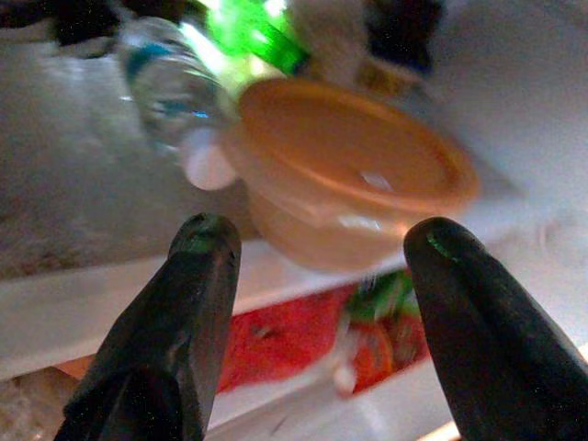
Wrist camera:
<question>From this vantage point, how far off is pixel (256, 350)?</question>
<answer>307 millimeters.</answer>
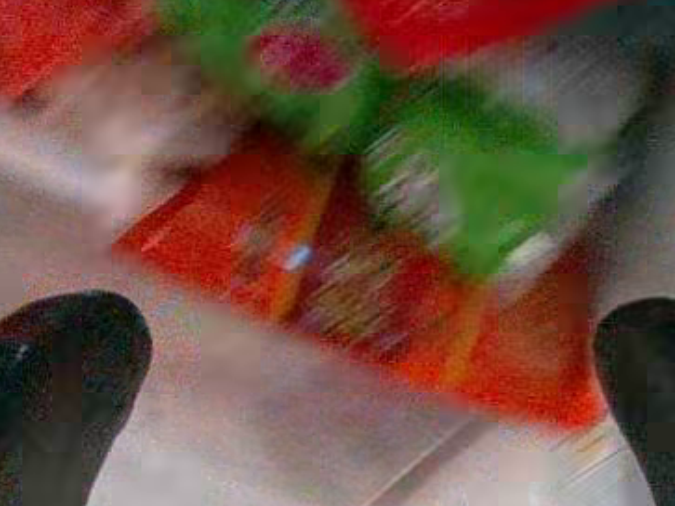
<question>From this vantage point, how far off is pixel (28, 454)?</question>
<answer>69 millimeters.</answer>
